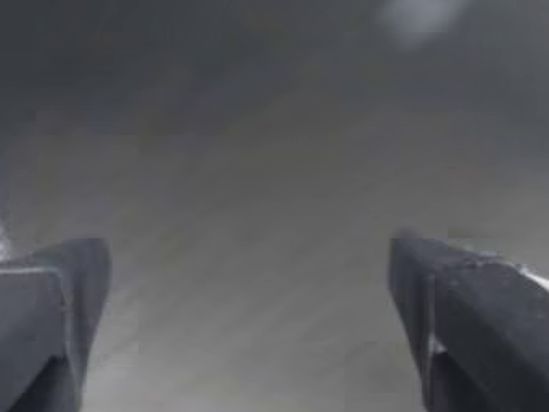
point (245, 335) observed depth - 11 inches
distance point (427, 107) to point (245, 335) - 3 inches
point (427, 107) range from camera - 12 inches
